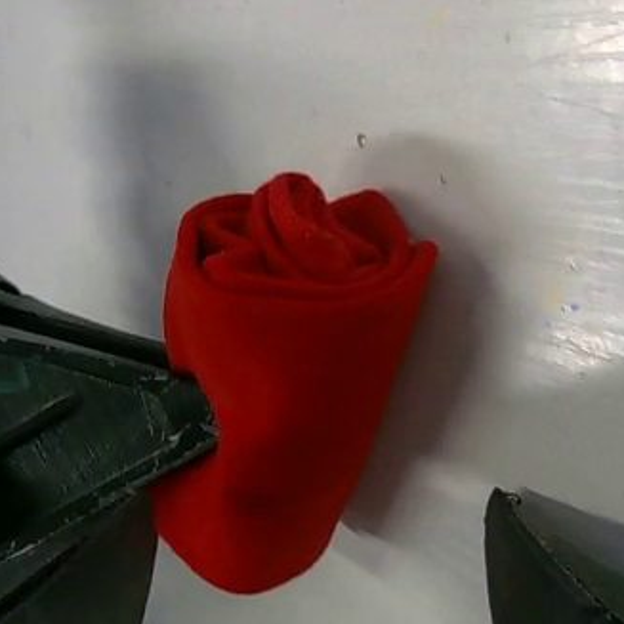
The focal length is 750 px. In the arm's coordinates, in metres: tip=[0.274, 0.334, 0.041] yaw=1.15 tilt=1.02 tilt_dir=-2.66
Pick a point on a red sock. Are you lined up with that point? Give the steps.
Red sock: pixel (296, 291)
Where the gripper would land if lowered straight down: (423, 479)
Offset right in the image: about -0.001 m
Offset up in the image: about 0.044 m
Image right, in the arm's axes = (cos(yaw), sin(yaw)) = (cos(1.15), sin(1.15)) = (0.408, 0.913)
Image up, in the arm's axes = (-sin(yaw), cos(yaw)) = (-0.913, 0.408)
Move = offset right * image right + offset up * image up = -0.001 * (0.408, 0.913) + 0.044 * (-0.913, 0.408) = (-0.041, 0.017) m
Target = tip + move = (0.274, 0.334) + (-0.041, 0.017) = (0.233, 0.351) m
Length of the move = sqrt((-0.041)^2 + 0.017^2) = 0.044 m
Lined up (within 0.02 m)? 0.044 >= 0.02, so no
